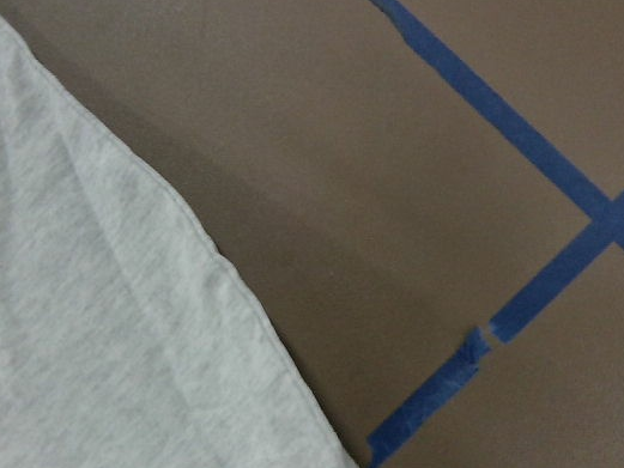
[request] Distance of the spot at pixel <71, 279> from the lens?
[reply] I'd estimate 213 mm.
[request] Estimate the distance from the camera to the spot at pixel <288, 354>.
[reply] Depth: 195 mm.
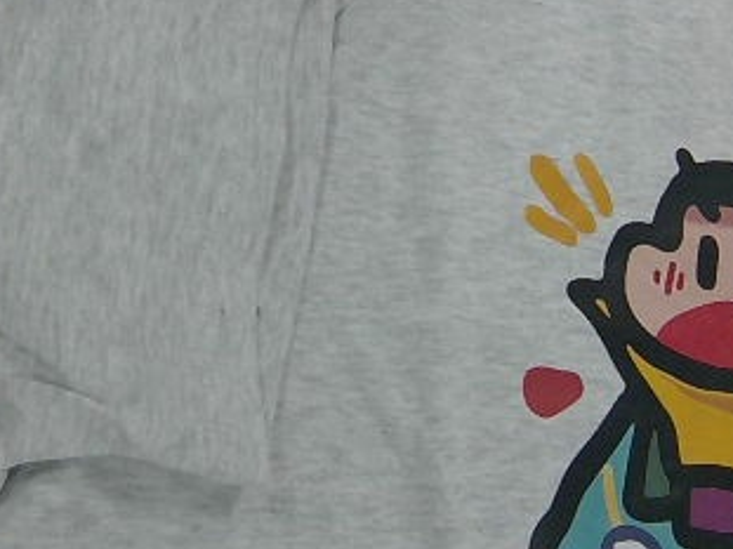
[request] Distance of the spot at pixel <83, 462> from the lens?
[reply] I'd estimate 281 mm.
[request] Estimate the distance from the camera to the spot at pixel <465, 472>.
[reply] Depth: 336 mm.
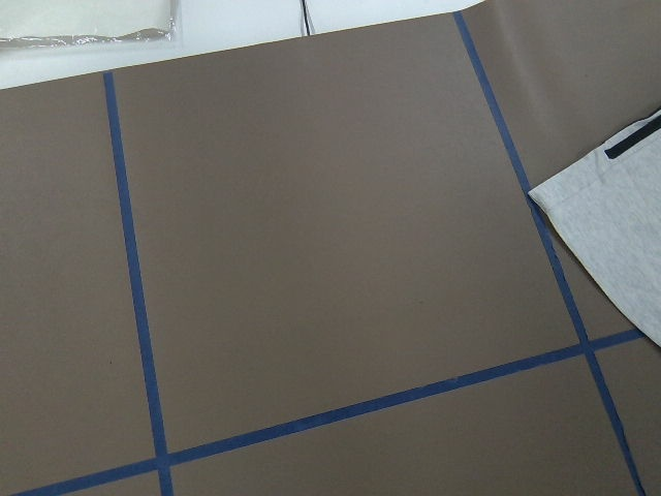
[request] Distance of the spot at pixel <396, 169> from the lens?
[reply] I'd estimate 506 mm.
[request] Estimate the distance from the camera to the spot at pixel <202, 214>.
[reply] Depth: 481 mm.
